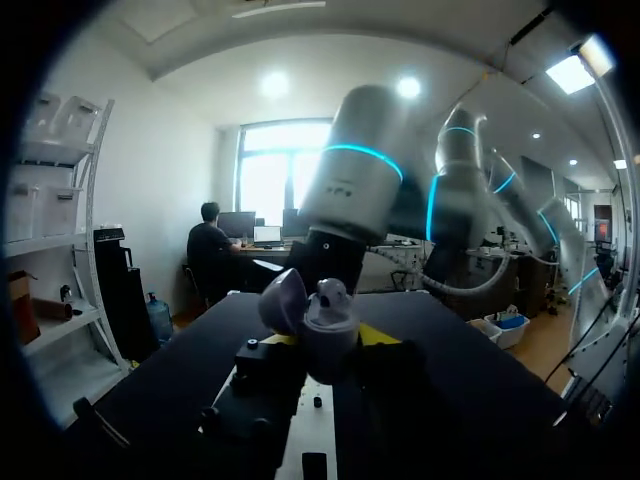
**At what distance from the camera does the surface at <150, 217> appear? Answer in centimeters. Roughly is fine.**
It's roughly 151 cm from the lens.

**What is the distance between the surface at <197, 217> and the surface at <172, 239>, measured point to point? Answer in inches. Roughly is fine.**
Roughly 23 in.

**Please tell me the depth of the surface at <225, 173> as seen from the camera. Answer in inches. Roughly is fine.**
112 in or so.

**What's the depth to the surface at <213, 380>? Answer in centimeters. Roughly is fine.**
The camera is 24 cm from the surface at <213, 380>.

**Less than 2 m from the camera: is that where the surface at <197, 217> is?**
No.

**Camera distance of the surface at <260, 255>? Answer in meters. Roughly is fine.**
About 2.09 m from the camera.

